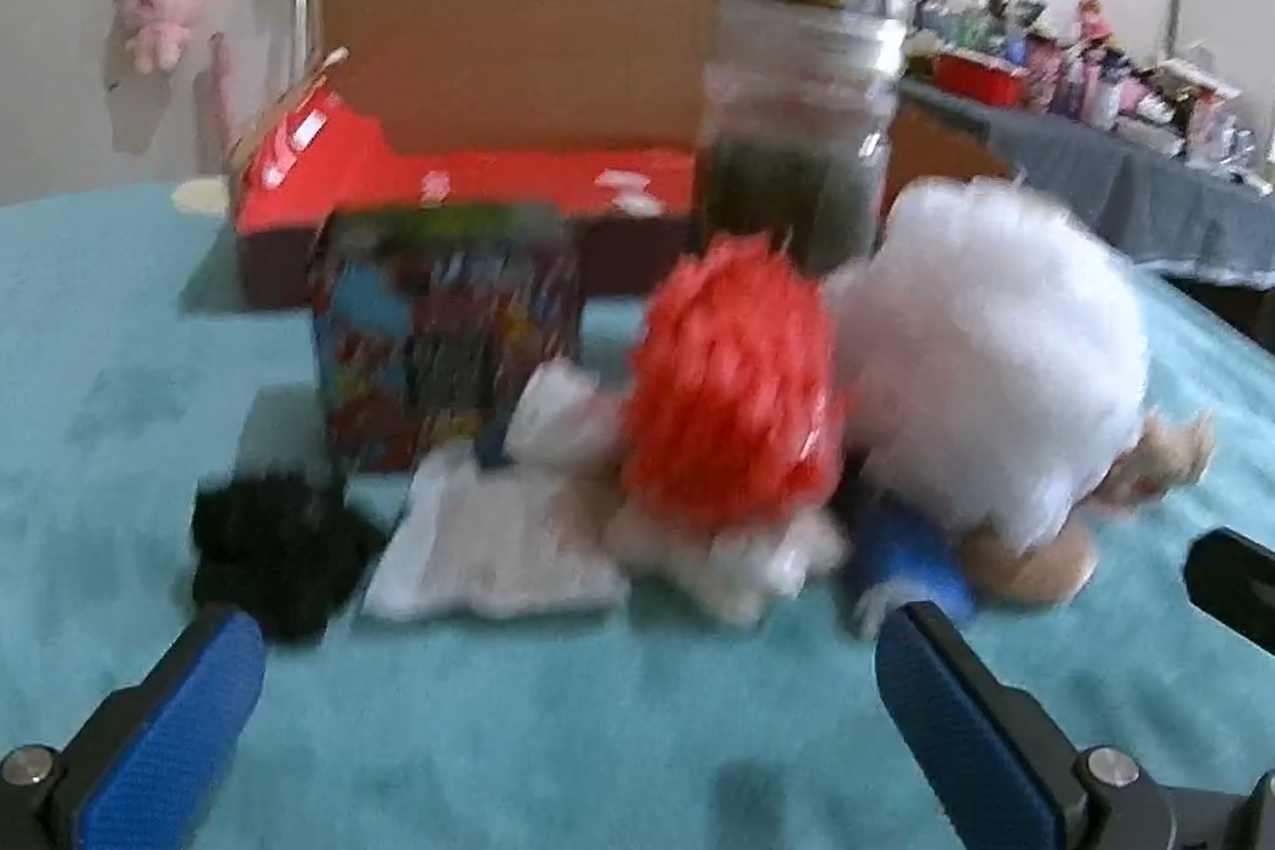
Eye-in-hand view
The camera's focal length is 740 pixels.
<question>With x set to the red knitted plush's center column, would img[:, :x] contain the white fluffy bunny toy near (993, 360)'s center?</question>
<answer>no</answer>
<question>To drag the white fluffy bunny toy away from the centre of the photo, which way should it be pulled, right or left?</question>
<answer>right</answer>
